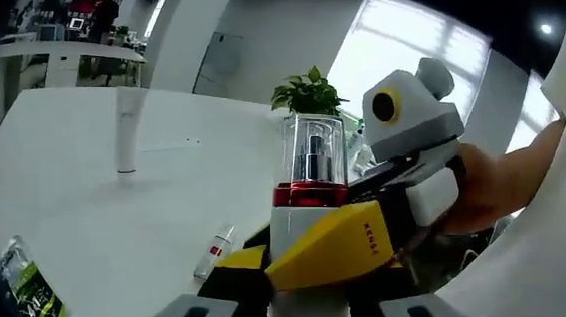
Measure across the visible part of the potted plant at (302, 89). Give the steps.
Physical size ≈ 32.5 cm
Edges: (276, 87), (336, 92)
Apparent size = √((336 - 276)² + (92 - 87)²) = 60 px
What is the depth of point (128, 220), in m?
0.237
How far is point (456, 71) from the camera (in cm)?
183.9
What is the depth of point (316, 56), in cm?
247.5
